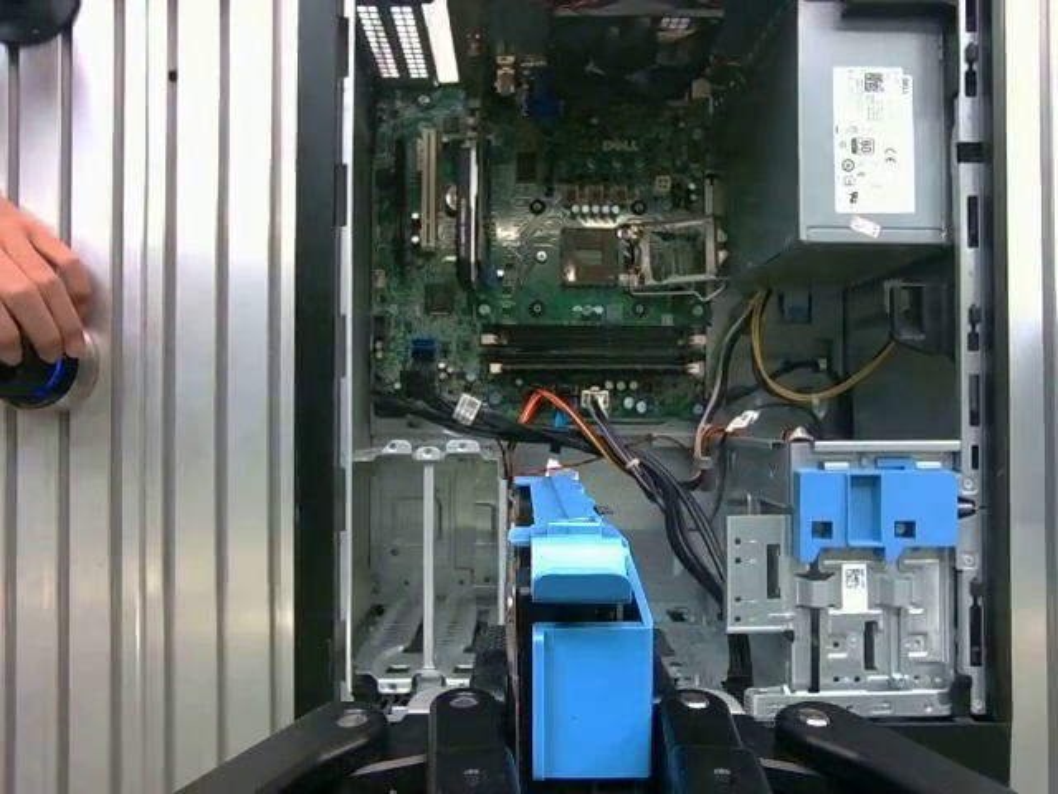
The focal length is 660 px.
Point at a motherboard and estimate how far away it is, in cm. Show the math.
Location: (541, 230)
Opposite edges: (374, 251), (709, 258)
Size in the image = sqrt((709 - 374)^2 + (258 - 251)^2) = 335 px
Real size ≈ 24.3 cm
Depth = focal length * real size / size in the image = 660 * 24.3 / 335 = 47.9 cm
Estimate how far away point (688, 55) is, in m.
0.386
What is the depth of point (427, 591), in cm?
33.7
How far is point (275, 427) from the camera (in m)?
0.495
